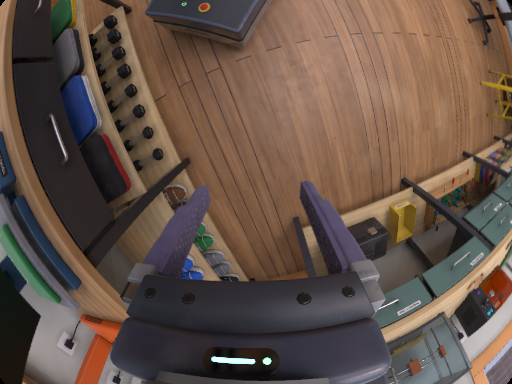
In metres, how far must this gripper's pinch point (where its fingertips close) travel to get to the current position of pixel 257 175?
0.917

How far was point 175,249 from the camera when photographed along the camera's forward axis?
0.093 metres

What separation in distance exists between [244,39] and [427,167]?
58.40 inches

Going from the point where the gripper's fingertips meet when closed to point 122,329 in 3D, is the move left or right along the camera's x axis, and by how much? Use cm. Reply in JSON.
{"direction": "left", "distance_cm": 4.0}

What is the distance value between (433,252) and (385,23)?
1628 mm

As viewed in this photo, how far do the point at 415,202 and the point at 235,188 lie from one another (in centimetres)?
123.5

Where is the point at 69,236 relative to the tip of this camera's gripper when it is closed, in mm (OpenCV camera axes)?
(-400, 96, 93)

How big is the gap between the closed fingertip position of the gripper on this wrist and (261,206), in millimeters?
1003

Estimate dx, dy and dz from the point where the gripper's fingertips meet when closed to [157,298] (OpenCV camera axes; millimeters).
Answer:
(-32, 36, -117)

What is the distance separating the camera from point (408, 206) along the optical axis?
3.143 ft

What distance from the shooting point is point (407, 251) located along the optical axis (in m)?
1.111

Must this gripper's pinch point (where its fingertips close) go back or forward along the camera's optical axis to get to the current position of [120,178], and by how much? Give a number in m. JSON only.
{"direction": "forward", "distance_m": 0.361}

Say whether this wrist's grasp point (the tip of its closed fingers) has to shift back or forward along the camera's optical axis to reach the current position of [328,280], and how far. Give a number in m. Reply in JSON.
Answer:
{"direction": "back", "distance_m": 0.111}

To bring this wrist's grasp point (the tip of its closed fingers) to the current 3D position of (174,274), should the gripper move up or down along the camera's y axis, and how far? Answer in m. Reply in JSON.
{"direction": "down", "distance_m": 0.043}

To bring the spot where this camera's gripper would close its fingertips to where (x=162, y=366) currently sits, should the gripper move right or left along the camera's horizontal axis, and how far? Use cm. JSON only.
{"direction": "left", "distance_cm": 2.3}

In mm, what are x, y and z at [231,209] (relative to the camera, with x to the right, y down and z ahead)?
(-153, 109, 1179)

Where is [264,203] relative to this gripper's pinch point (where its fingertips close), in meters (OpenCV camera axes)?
(0.053, 0.070, 0.990)

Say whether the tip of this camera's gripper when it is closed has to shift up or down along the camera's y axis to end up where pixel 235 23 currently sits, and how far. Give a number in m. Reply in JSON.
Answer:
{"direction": "up", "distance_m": 0.648}

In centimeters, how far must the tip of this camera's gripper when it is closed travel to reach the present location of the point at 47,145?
49.2

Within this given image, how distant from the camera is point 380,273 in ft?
3.578
